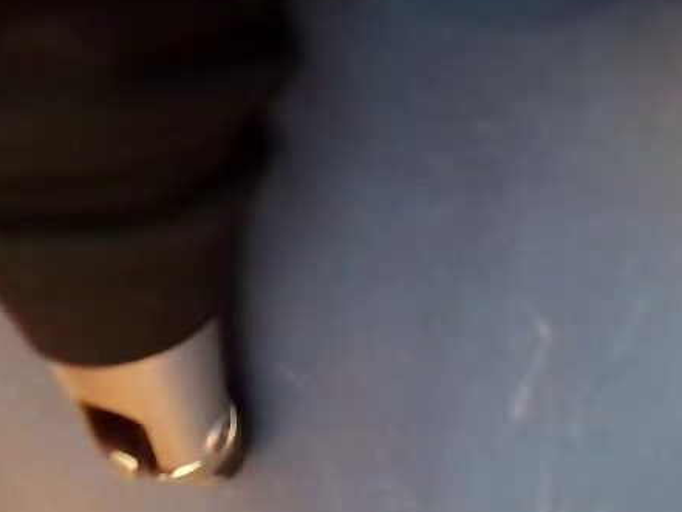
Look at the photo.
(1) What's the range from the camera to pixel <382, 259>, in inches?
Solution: 3.4 inches
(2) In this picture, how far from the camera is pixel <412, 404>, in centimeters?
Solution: 8.9 centimeters
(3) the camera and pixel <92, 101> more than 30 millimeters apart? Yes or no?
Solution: yes
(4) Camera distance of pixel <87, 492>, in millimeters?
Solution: 151 millimeters
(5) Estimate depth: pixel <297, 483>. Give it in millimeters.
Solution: 108 millimeters
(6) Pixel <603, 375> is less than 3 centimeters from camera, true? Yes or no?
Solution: no
